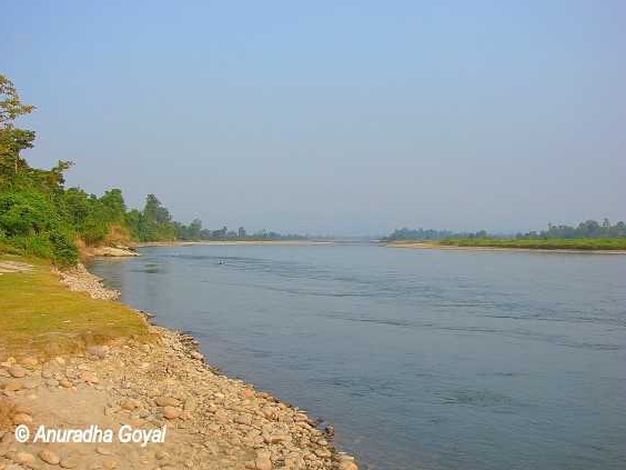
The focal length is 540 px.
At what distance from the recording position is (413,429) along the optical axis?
39.6 feet

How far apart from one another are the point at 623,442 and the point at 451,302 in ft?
72.0

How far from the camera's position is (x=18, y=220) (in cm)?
3611

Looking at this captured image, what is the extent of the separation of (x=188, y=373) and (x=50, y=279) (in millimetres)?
15488

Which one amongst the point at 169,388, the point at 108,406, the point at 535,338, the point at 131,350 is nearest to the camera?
the point at 108,406

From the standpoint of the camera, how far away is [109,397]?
10.5 metres

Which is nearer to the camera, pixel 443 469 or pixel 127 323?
pixel 443 469

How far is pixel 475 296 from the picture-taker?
3694cm

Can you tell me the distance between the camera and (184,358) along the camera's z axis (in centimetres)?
1578

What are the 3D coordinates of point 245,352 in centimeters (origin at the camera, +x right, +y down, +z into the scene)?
(-237, 415, 1908)

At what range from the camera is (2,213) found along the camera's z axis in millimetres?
36322

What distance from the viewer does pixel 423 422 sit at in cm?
1255

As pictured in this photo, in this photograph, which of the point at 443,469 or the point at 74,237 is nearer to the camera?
the point at 443,469

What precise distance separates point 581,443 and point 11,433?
11.0 m

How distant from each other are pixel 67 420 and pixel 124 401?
1360mm

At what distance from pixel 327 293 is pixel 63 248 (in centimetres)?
2037

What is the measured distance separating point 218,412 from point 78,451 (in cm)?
316

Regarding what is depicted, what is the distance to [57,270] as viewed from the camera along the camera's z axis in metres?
34.6

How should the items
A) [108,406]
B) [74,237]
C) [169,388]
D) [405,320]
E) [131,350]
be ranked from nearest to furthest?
1. [108,406]
2. [169,388]
3. [131,350]
4. [405,320]
5. [74,237]

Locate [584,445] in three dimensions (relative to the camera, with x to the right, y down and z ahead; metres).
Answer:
(5.77, 4.46, 11.53)

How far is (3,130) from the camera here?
152 feet

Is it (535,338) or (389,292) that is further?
(389,292)

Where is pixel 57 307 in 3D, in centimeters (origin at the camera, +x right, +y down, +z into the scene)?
(-823, 232, 1737)
